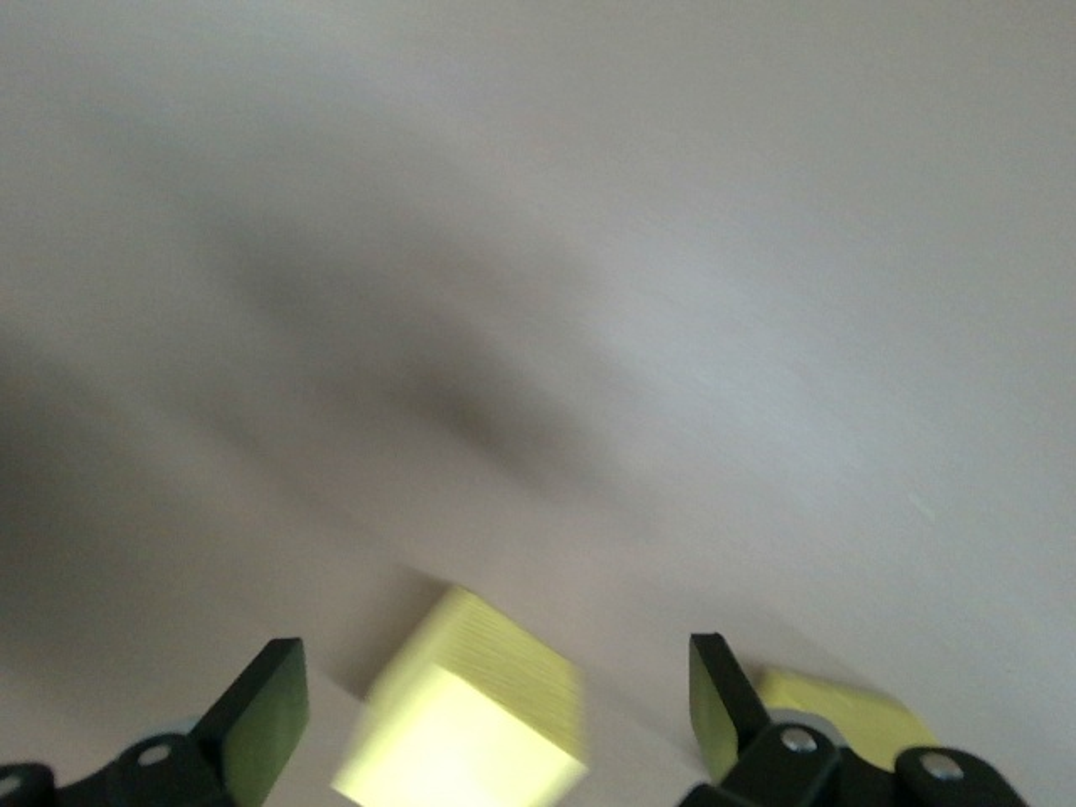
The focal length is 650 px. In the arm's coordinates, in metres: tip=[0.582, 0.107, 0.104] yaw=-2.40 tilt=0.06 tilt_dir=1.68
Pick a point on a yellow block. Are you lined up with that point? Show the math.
Yellow block: pixel (476, 706)
Where the gripper would land: (522, 508)
Offset right in the picture ≈ -0.014 m
Offset up in the picture ≈ -0.054 m
Picture right, in the arm's axes = (cos(yaw), sin(yaw)) = (cos(-2.40), sin(-2.40)) = (-0.737, -0.675)
Picture up, in the arm's axes = (-sin(yaw), cos(yaw)) = (0.675, -0.737)
Move = offset right × picture right + offset up × picture up = -0.014 × (-0.737, -0.675) + (-0.054) × (0.675, -0.737) = (-0.026, 0.049) m
Goal = tip + move = (0.582, 0.107) + (-0.026, 0.049) = (0.556, 0.156) m
Distance to move = √((-0.026)² + 0.049²) = 0.055 m
Lined up (within 0.02 m)? 0.055 ≥ 0.02, so no
